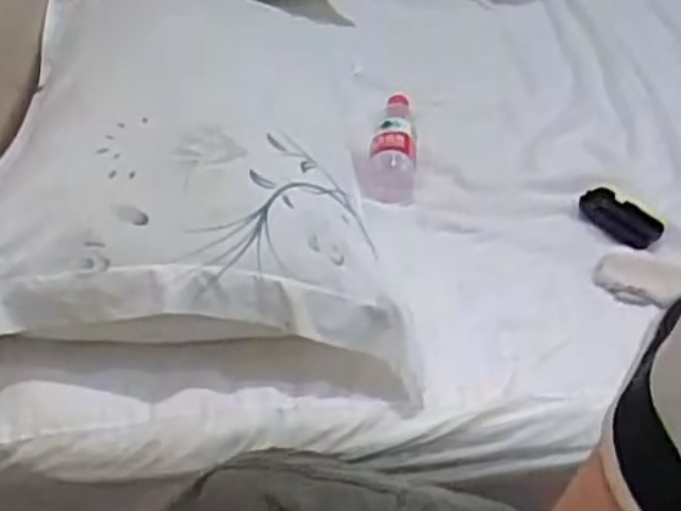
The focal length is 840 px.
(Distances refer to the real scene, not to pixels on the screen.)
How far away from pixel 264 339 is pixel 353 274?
104mm

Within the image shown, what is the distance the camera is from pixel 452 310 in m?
0.90

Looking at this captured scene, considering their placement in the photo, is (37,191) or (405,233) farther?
(405,233)

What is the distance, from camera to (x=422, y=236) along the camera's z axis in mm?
1020

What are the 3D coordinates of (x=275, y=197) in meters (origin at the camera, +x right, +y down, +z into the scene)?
(-0.061, -0.055, 0.800)

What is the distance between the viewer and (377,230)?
1.01 meters

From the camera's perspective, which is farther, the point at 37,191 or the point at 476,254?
the point at 476,254

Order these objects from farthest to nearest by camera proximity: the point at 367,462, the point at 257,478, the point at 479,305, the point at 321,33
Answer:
the point at 321,33, the point at 479,305, the point at 367,462, the point at 257,478

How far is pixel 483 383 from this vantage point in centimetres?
81.0

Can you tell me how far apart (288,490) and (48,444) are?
22.2 cm

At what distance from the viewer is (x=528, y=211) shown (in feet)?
3.55

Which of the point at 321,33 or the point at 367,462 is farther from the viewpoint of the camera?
the point at 321,33

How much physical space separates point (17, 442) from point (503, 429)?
43.6 cm

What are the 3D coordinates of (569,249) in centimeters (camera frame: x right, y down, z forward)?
(28.2, -0.8, 101.9)

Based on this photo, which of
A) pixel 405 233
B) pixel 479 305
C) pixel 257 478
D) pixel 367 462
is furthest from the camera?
pixel 405 233

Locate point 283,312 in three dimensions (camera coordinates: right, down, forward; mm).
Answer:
(-52, 51, 761)

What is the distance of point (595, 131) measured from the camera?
1.28 m

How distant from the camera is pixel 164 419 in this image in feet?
2.45

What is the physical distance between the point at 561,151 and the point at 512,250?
291 millimetres

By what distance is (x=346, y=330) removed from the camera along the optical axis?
767 mm

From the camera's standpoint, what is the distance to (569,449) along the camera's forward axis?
78.7 cm

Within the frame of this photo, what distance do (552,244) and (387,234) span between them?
207 mm

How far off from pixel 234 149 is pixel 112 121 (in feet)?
0.42
